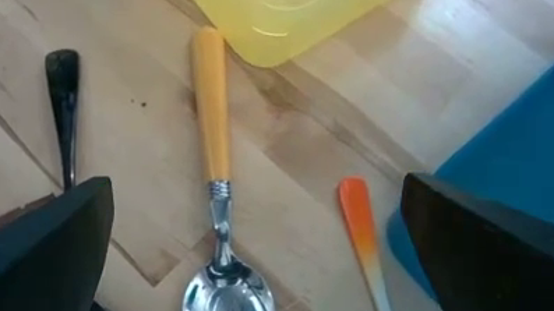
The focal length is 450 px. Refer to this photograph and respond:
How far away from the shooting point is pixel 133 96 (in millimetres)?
244

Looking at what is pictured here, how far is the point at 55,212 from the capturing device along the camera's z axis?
0.080 m

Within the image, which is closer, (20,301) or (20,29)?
(20,301)

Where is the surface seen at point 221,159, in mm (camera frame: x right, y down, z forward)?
(-29, 2, 230)

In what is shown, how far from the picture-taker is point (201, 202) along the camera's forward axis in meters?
0.231

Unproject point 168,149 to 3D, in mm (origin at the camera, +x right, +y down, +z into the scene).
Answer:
(-58, -3, 237)

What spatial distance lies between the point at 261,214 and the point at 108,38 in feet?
0.443

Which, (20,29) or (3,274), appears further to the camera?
(20,29)

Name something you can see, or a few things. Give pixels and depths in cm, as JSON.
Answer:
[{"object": "black utensil", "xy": [62, 106], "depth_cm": 23.0}, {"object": "yellow-handled spoon", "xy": [219, 218], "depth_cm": 22.4}]

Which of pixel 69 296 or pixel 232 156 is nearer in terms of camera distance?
pixel 69 296

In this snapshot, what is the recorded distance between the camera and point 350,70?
275 mm

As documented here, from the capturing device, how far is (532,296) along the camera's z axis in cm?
8.0

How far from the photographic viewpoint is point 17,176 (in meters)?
0.218

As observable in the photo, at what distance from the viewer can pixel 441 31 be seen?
0.978 ft

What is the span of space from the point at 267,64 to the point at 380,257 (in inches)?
4.71

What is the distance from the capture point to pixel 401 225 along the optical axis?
245 millimetres

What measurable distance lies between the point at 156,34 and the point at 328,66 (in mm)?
104

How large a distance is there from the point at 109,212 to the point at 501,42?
0.936 ft
